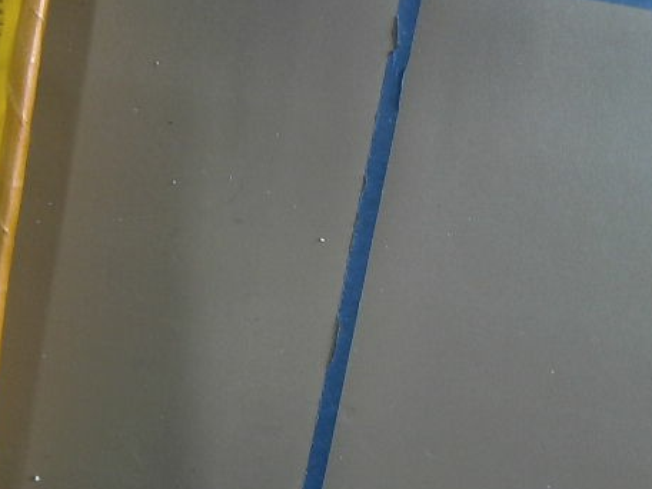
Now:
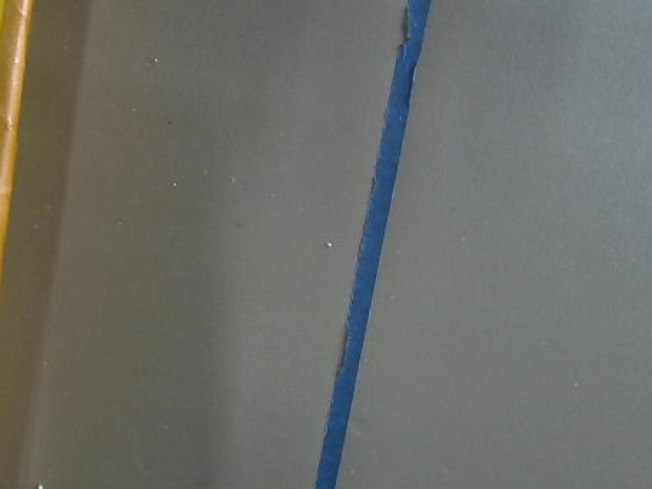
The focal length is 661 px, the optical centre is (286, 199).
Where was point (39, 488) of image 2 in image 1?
[35, 478]
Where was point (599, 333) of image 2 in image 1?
[574, 324]
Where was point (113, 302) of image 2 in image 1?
[113, 296]
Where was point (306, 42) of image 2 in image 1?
[301, 47]
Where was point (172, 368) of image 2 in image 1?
[169, 360]
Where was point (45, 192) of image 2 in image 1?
[47, 189]
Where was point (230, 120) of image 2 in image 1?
[228, 121]
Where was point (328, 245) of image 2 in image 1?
[320, 240]
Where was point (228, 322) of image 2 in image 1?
[223, 315]
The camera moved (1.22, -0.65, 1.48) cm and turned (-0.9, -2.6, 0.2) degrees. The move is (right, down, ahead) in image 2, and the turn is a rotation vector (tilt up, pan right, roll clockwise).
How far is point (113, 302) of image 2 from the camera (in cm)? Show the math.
Match in image 1: (113, 296)
Lens distortion: small
Without the rotation = (113, 296) rotated by (0.9, 2.6, -0.2) degrees = (145, 285)
Disparity in x = 145 - 113 = 32 px
Pixels from centre = 145 - 286 = -141 px
Depth = (focal length * move right - pixels from centre * move ahead) / disparity = (661 * 1.22 - (-141) * 1.48) / 32 = (806.42 - (-208.68)) / 32 = 1015.1 / 32 = 31.7 cm
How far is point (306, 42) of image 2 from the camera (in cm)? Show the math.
Match in image 1: (301, 47)
Lens distortion: small
Without the rotation = (301, 47) rotated by (0.9, 2.6, -0.2) degrees = (331, 36)
Disparity in x = 331 - 306 = 25 px
Pixels from centre = 331 - 286 = 45 px
Depth = (focal length * move right - pixels from centre * move ahead) / disparity = (661 * 1.22 - 45 * 1.48) / 25 = (806.42 - 66.6) / 25 = 739.82 / 25 = 29.6 cm
